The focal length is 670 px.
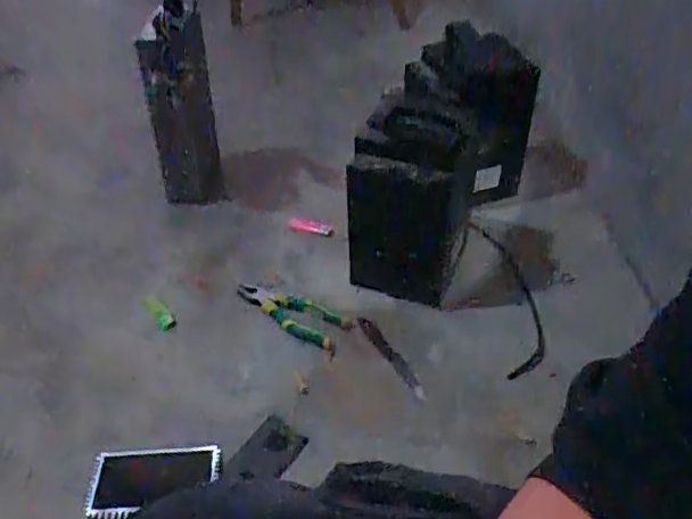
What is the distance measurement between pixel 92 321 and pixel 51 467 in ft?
0.717

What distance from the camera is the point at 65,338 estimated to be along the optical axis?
102.3 centimetres

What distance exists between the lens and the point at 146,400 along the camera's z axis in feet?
3.185

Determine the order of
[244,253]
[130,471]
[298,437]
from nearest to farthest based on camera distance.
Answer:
[130,471] < [298,437] < [244,253]

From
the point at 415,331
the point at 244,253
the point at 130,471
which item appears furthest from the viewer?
the point at 244,253

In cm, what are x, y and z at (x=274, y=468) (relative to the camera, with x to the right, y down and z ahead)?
(-9.7, 28.4, 90.6)

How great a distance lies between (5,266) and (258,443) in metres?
0.456

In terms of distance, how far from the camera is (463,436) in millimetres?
918

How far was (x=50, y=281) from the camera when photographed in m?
1.001

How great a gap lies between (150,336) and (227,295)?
0.158m

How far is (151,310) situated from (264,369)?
215mm

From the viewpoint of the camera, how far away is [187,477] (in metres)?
0.644

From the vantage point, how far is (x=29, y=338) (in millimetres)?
1010

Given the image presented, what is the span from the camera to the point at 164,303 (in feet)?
3.553

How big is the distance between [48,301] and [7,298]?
0.187 feet

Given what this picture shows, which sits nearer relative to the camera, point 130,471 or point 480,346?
point 130,471

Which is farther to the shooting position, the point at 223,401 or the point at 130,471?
the point at 223,401

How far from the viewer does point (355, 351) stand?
1013 millimetres

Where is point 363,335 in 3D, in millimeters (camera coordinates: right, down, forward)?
(27, 117, 1029)

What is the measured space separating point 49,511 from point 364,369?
469 millimetres

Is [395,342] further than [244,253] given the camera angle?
No

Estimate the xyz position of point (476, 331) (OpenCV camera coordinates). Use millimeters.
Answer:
(192, 106, 981)

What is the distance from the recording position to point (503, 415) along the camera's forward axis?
0.921 meters
